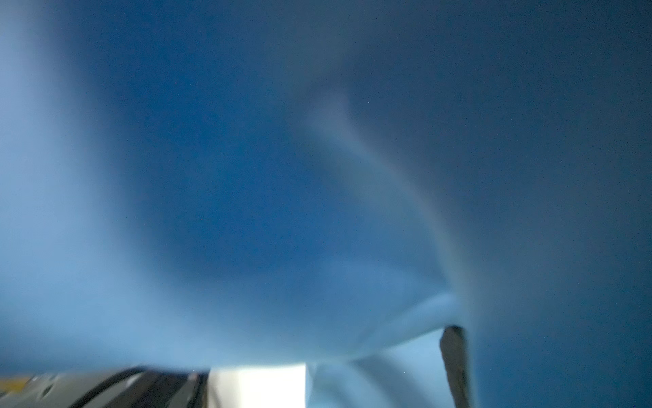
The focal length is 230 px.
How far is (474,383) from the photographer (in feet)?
0.233

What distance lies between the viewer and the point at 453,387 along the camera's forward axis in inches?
3.28

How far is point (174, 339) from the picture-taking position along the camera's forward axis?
14.1 centimetres

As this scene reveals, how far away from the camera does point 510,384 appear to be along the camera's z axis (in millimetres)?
135

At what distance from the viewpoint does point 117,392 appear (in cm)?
35.2

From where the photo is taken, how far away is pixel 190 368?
81 millimetres
